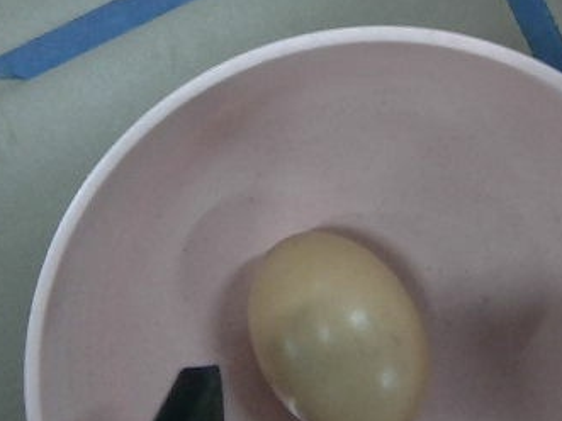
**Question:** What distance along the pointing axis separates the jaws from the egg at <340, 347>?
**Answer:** 0.031 m

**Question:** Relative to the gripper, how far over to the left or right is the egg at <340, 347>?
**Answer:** Left 0.024 m

